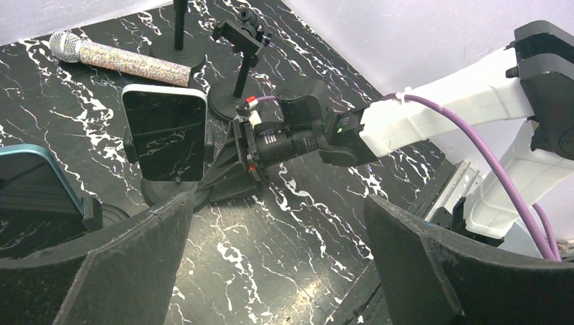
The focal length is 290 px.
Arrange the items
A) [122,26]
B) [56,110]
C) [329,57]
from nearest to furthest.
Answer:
[56,110] → [122,26] → [329,57]

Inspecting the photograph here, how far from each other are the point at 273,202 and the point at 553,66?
39.8 centimetres

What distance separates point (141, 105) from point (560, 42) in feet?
1.31

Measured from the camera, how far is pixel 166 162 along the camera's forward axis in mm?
322

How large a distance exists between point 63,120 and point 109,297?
0.51m

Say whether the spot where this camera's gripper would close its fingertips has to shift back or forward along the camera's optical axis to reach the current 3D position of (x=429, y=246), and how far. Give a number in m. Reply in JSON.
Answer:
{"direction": "back", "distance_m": 0.064}

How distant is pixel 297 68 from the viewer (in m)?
0.71

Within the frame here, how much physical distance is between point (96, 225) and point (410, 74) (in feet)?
2.41

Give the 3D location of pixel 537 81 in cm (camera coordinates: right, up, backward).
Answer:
(22.7, 7.5, -25.7)

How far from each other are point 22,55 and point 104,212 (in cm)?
33.4

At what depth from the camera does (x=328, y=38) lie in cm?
80.5

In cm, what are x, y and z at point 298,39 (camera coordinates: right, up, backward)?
(4.4, 33.0, -76.7)

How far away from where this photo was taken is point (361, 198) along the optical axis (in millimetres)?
591

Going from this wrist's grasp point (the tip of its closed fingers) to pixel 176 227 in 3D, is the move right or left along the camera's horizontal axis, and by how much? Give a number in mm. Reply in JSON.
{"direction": "left", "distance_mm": 44}

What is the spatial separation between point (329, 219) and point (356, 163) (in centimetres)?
15.6

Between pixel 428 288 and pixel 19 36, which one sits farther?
pixel 19 36

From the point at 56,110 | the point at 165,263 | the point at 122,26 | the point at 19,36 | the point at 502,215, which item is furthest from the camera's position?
the point at 122,26

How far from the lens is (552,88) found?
256 millimetres

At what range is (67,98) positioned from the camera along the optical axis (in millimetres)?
490

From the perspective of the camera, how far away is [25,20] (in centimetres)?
50.0

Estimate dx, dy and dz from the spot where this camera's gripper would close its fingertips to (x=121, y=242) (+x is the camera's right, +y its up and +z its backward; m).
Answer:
(-0.044, -0.005, 0.065)

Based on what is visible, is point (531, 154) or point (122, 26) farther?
point (122, 26)

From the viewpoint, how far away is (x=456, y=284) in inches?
2.83

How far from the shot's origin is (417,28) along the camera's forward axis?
661 millimetres

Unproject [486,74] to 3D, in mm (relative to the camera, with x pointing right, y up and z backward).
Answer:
(210, 93, -297)

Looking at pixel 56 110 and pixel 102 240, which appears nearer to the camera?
pixel 102 240

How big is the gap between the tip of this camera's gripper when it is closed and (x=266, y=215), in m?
0.36
